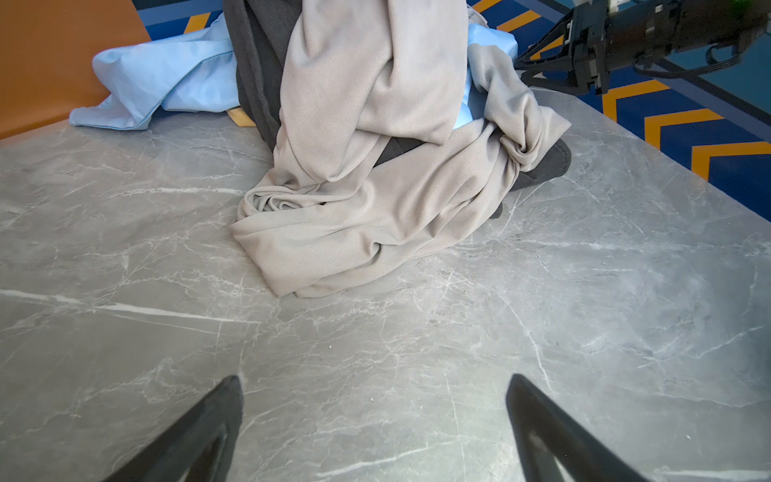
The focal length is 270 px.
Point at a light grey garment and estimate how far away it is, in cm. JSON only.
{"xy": [335, 219], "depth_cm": 27.3}
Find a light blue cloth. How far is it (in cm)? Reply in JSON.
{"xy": [178, 72], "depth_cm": 27.6}
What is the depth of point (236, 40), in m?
0.286
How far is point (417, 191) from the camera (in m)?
0.275
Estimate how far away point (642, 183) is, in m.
0.387
